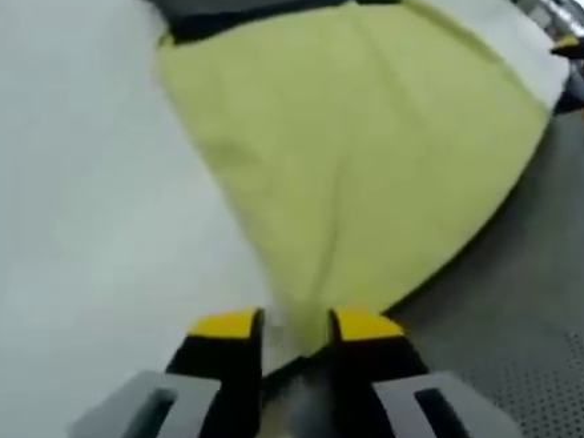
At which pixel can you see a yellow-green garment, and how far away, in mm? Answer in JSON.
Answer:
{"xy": [351, 131], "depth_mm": 167}

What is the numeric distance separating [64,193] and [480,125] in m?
0.308

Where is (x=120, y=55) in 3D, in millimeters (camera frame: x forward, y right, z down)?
(176, -146, -133)

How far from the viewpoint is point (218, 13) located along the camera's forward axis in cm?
18.4

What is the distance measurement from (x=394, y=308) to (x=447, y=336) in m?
0.041

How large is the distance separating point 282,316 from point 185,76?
16.6cm

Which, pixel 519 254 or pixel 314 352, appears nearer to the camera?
pixel 314 352

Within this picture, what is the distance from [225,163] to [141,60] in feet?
0.415

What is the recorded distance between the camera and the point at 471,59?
0.224m

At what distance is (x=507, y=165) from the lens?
178mm

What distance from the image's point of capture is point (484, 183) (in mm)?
169

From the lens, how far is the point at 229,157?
0.500 ft

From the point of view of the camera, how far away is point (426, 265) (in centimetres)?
14.4

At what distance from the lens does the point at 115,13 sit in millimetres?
198

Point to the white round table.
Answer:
[29,211]

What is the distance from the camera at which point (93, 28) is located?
188mm

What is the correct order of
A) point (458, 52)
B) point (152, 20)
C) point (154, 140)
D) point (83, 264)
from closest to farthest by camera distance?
point (83, 264) → point (154, 140) → point (152, 20) → point (458, 52)

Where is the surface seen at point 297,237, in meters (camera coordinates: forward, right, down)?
(0.140, 0.003, 0.009)

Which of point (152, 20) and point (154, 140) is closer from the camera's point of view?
point (154, 140)
